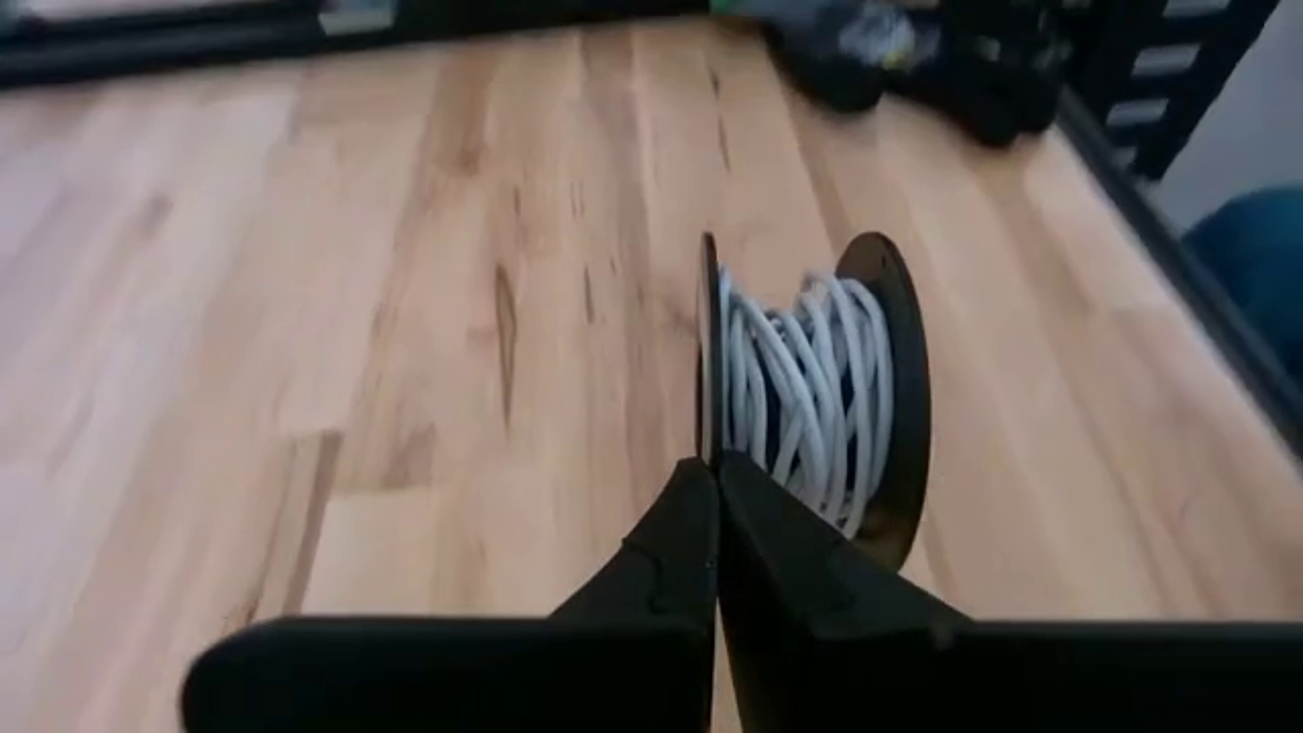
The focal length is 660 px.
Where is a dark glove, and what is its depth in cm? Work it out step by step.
Pixel: (961, 58)
Edge pixels: (784, 73), (1057, 73)
Size in pixels = 1057 - 784 = 273 px
Real size ≈ 15.6 cm
Distance from the camera = focal length · real size / size in pixels = 660 · 15.6 / 273 = 37.7 cm
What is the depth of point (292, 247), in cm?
35.1
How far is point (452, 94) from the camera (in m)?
0.426
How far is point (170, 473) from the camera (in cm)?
27.4
